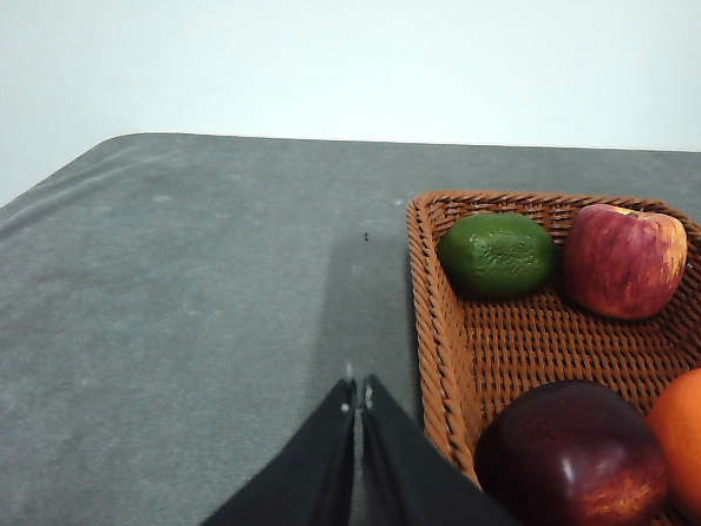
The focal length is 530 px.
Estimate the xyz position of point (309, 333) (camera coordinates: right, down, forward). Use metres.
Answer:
(-0.027, 0.047, 0.356)

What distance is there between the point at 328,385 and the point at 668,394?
0.172 m

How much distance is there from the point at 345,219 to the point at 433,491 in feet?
1.453

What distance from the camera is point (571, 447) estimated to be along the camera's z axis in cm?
19.1

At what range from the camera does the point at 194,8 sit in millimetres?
667

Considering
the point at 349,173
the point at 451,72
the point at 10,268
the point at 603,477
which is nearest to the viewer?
the point at 603,477

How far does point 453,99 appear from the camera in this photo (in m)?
0.706

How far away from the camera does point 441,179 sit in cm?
61.2

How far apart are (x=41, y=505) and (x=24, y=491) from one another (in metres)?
0.014

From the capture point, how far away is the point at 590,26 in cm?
65.4

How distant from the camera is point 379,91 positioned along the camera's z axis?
705mm

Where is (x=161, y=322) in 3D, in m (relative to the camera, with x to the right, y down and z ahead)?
(-0.127, 0.040, 0.364)

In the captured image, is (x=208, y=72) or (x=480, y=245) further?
(x=208, y=72)

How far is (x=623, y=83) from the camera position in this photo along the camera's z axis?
0.686 meters

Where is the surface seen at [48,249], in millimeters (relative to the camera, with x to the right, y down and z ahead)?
(-249, -11, 452)

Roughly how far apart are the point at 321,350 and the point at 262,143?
0.453 metres

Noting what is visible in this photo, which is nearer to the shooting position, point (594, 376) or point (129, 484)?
point (129, 484)

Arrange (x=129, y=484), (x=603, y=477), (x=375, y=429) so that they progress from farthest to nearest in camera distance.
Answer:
(x=129, y=484), (x=603, y=477), (x=375, y=429)

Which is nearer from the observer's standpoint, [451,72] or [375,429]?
[375,429]

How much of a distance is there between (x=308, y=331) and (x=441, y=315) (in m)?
0.118

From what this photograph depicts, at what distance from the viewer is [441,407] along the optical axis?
0.693 ft

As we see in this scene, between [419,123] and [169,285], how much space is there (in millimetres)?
443

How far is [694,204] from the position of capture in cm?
55.7
